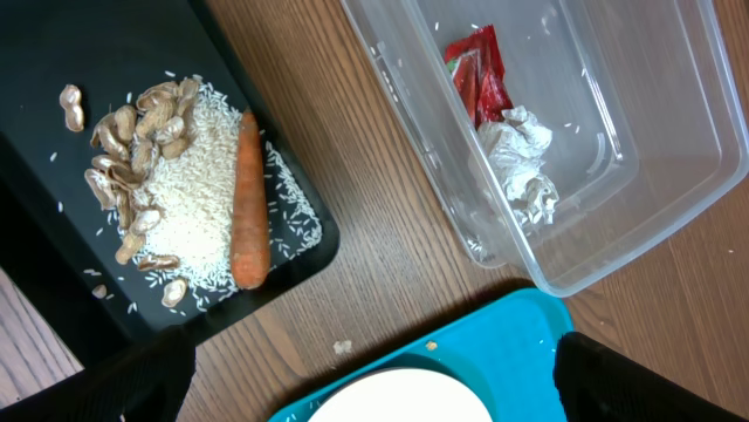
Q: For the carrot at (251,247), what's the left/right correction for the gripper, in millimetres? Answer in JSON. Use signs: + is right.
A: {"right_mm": -87}
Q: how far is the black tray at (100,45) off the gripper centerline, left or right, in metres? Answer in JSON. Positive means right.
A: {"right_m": -0.187}
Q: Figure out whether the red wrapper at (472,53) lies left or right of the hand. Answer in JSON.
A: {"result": "right"}
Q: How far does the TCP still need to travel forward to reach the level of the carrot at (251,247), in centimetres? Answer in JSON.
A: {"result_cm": 15.5}
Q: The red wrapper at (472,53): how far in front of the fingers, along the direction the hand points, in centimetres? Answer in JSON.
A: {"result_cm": 24.4}
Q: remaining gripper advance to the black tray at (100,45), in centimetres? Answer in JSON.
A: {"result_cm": 20.6}
